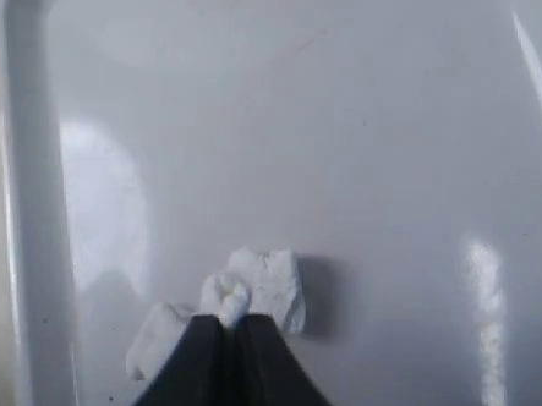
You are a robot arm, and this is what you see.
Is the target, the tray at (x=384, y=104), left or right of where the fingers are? Going by the photo, right.
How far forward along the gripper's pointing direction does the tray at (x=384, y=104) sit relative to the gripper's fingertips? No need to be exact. 4 inches in the pointing direction.
